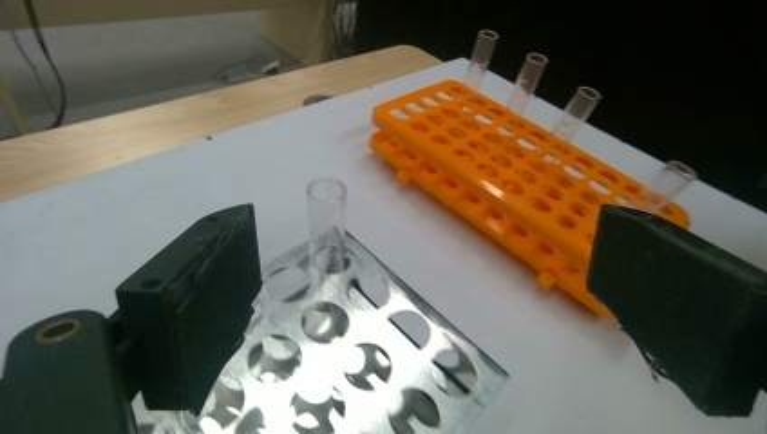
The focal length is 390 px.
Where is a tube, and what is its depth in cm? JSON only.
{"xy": [326, 190], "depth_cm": 15.4}
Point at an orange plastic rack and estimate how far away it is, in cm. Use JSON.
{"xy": [525, 185], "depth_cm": 28.9}
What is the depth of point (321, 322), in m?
0.154
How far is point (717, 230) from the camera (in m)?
0.378
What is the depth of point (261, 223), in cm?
28.1
